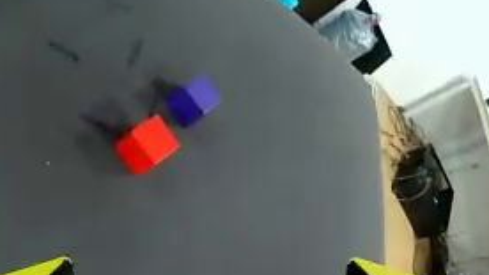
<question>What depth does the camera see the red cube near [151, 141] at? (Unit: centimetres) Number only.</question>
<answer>26.6</answer>
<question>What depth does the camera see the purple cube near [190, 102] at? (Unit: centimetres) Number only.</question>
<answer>31.2</answer>
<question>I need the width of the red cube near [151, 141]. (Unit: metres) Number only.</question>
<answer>0.042</answer>
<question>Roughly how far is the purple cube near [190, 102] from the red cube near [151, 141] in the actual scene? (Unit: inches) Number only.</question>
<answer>2.4</answer>
